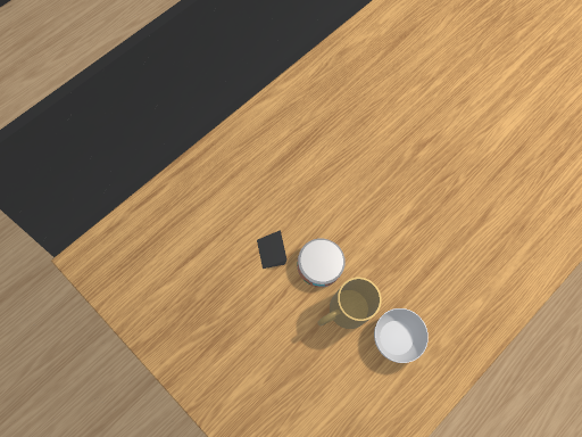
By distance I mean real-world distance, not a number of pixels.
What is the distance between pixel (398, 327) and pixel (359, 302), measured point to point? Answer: 82 mm.
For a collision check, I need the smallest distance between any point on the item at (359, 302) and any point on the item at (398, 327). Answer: 14 mm.
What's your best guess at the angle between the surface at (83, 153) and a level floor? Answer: 90°.
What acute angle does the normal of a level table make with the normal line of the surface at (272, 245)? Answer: 41°.
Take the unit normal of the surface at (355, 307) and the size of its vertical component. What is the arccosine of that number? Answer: 0°.
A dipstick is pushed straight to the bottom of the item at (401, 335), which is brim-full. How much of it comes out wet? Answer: 35 mm.
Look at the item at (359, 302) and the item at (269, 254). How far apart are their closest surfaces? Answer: 105 mm.
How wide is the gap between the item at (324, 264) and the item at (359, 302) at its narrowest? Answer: 17 mm.
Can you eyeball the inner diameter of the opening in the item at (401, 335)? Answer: 92 mm.
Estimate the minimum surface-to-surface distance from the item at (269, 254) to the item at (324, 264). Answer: 21 mm.
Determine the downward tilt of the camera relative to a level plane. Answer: 71°.
